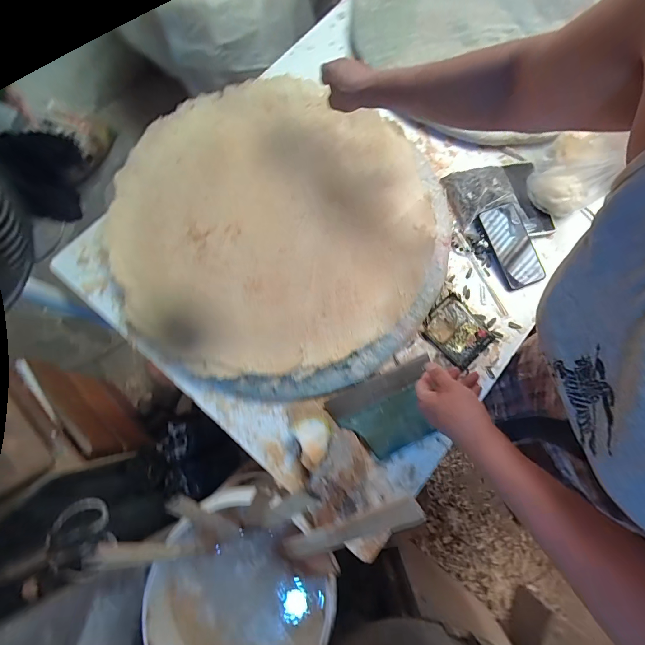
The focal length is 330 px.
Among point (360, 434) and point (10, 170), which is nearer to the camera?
point (360, 434)

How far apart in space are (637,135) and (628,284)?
103 mm

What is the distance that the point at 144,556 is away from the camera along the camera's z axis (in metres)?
0.489

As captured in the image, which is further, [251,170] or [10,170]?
[10,170]

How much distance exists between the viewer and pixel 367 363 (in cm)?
57.7

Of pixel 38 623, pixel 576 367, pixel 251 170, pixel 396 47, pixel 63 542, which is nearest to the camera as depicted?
pixel 576 367

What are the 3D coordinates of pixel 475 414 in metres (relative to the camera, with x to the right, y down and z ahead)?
(0.163, 0.098, 0.351)

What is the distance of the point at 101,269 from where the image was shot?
0.662 meters

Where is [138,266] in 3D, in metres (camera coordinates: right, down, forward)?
(-0.338, -0.104, 0.609)

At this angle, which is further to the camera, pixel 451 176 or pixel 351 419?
pixel 451 176

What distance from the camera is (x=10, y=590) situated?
0.508 meters

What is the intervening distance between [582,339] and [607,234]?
7.7cm

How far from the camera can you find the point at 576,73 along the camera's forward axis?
28.5 cm

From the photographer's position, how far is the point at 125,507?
0.724 m

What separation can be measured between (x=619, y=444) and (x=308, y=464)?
15.23 inches

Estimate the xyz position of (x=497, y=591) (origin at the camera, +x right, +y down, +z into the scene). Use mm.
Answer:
(564, 864, 1062)

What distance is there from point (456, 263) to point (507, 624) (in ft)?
3.843

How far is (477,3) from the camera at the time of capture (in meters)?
0.753

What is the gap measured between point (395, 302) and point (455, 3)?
75.1 cm

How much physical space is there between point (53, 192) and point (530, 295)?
1788 mm

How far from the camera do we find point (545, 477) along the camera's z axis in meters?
0.303

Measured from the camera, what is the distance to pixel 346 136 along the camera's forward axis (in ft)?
2.210

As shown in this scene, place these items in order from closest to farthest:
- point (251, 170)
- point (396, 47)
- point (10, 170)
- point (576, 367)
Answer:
point (576, 367) < point (251, 170) < point (396, 47) < point (10, 170)
